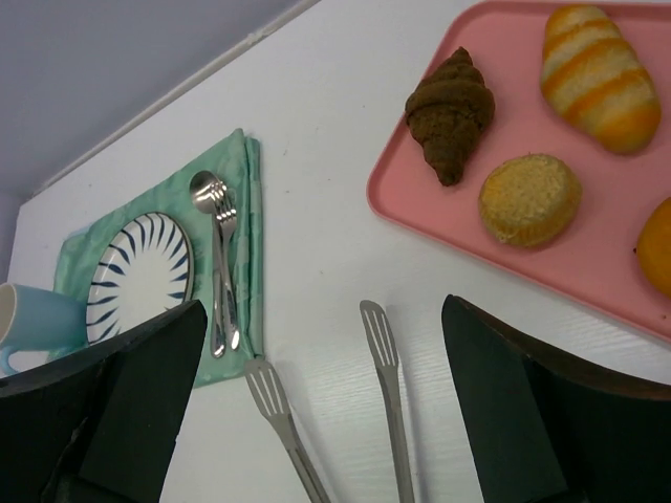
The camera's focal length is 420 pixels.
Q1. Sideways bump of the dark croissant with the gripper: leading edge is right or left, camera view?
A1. right

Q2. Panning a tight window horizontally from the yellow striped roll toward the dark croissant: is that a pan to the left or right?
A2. left

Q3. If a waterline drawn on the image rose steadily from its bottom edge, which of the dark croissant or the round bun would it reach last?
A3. the dark croissant

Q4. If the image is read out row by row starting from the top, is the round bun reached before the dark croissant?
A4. no

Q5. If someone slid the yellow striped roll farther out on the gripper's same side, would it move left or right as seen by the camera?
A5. right

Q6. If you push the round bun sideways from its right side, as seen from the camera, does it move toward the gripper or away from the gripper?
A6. toward the gripper

